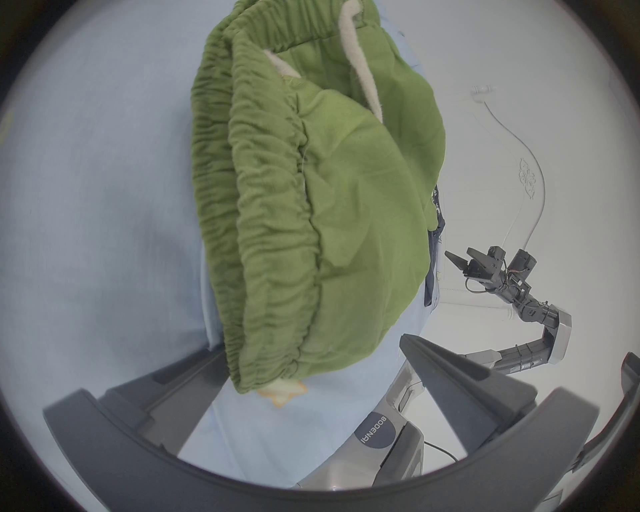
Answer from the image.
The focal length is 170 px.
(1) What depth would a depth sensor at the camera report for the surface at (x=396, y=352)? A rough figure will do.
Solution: 29 centimetres.
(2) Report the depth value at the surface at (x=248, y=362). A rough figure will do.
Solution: 6 centimetres.
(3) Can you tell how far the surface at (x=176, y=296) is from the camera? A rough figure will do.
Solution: 5 centimetres.
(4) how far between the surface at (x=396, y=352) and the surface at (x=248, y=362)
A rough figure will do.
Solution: 32 centimetres.
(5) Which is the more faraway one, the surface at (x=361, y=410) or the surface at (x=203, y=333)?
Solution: The surface at (x=361, y=410).
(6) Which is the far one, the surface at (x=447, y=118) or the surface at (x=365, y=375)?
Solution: The surface at (x=447, y=118).
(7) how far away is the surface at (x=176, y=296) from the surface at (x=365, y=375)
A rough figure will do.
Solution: 22 centimetres.
